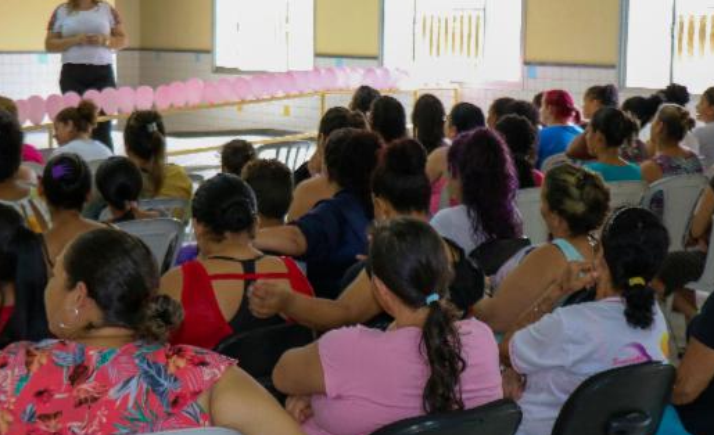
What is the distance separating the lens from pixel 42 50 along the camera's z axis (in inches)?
498

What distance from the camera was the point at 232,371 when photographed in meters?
2.07

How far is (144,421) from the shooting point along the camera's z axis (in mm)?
2017

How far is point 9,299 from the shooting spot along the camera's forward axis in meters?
2.81

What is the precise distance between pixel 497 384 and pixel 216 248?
959 mm

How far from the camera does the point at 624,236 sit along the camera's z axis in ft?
9.41

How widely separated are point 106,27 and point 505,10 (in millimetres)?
4586

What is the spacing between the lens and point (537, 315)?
3.32 metres

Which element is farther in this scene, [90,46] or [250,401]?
[90,46]

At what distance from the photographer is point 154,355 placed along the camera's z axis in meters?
2.04

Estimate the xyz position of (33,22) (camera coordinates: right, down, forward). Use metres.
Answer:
(-3.25, -1.96, 12.50)

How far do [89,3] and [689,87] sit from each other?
5.24 metres

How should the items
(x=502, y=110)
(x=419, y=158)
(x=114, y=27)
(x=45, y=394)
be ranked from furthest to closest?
(x=114, y=27) → (x=502, y=110) → (x=419, y=158) → (x=45, y=394)

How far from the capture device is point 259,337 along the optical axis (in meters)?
3.05

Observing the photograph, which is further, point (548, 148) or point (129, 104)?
point (129, 104)

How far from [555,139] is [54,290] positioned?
464 centimetres

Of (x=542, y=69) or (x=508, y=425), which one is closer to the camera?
(x=508, y=425)

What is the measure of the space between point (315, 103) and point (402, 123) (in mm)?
8630

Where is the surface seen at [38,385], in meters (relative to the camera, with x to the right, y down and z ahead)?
(-0.52, 0.27, 2.00)

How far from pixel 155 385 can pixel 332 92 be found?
9.92 meters

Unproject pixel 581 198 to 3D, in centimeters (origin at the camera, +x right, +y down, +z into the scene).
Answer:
(61, -5, 342)

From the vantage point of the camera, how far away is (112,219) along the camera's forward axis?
424cm

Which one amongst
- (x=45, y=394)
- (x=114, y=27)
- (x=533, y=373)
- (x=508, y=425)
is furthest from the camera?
(x=114, y=27)
